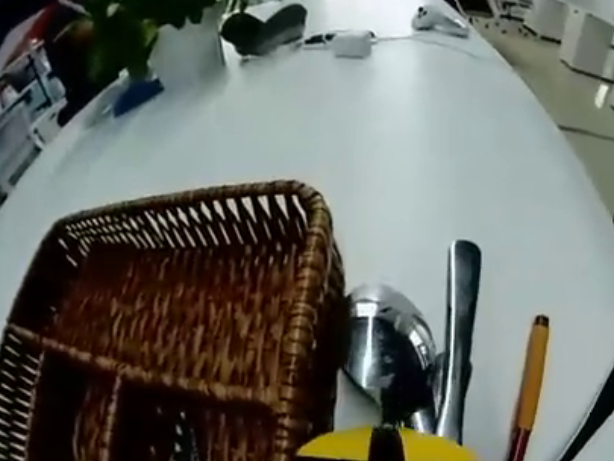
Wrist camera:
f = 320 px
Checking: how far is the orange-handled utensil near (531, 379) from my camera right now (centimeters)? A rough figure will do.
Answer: Roughly 10 cm.
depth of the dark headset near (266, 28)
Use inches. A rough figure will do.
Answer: Roughly 18 in.
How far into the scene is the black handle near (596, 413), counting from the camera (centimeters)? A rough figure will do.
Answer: Roughly 8 cm.
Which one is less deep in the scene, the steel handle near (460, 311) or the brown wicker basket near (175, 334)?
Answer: The steel handle.
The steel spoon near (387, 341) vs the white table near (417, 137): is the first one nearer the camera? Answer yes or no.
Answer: Yes.
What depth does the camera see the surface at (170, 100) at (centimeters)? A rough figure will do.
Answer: Roughly 48 cm.
